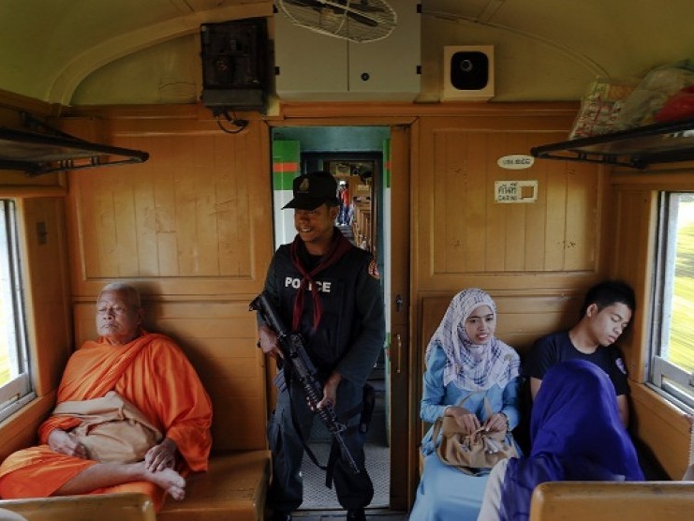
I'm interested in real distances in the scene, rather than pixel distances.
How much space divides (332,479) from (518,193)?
2075 mm

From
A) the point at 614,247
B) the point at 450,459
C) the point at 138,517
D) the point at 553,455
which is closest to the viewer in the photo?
the point at 138,517

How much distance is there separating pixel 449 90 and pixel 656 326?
5.87ft

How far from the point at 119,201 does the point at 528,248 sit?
2515 millimetres

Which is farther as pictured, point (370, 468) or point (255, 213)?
point (370, 468)

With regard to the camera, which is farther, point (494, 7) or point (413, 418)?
point (413, 418)

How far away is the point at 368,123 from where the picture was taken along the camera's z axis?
304cm

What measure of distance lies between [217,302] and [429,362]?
52.7 inches

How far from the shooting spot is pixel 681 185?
2484mm

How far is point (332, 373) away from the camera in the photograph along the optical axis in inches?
110

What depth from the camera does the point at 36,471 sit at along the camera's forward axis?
2476mm

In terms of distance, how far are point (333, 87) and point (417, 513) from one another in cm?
221

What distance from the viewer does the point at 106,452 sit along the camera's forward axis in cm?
265

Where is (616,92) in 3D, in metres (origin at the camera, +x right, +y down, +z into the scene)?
(1.28, -0.80, 2.37)

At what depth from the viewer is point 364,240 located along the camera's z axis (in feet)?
22.8

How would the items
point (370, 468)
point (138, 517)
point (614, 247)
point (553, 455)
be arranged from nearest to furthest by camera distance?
point (138, 517) → point (553, 455) → point (614, 247) → point (370, 468)

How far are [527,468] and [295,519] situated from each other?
2.08m

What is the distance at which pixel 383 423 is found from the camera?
4318 mm

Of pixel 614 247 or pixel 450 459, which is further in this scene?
pixel 614 247

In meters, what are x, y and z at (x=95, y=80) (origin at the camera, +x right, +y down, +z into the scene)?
(-1.47, -1.06, 3.00)

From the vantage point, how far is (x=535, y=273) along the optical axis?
312 centimetres

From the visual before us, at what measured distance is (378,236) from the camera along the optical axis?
493 centimetres

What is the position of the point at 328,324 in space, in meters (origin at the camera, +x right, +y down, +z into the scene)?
(-0.10, 0.36, 2.83)
